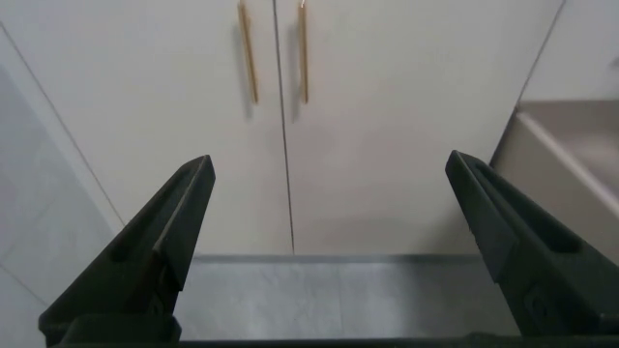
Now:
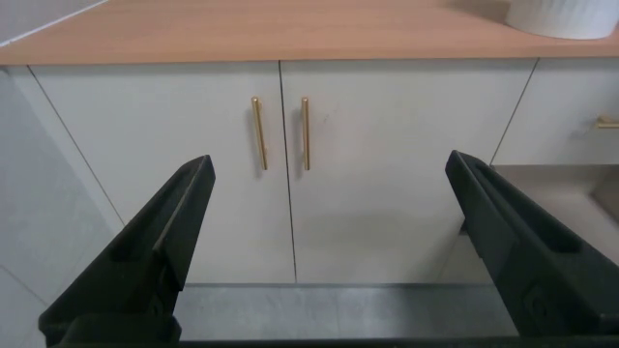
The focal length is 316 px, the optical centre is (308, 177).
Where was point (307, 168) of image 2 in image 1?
[304, 103]
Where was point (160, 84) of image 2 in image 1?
out of view
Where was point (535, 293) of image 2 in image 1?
on the gripper
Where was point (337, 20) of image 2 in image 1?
out of view
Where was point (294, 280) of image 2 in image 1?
[291, 252]
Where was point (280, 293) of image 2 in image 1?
[277, 269]
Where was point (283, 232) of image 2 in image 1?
[279, 190]
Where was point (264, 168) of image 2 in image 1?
[255, 104]
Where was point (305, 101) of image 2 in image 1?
[301, 7]
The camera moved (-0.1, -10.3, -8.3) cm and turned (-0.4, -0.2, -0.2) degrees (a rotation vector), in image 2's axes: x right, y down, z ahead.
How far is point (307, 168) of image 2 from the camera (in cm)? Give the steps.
In image 1: (304, 103)
Lens distortion: small
Corrected for the turn = (304, 103) rotated by (0.4, 0.2, 0.2) degrees = (305, 101)
Parallax in y = 101 - 168 = -67 px
Pixels from centre = 101 - 177 = -76 px
Depth = (focal length * move down - pixels from centre * move ahead) / parallax = (316 * (-10.3) - (-76) * (-8.3)) / (-67) = (-3254.8 - 630.8) / (-67) = -3885.6 / (-67) = 58.0 cm
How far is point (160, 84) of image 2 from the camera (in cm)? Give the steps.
In image 1: out of view, so can't triangulate
Depth by eye: about 47.2 cm
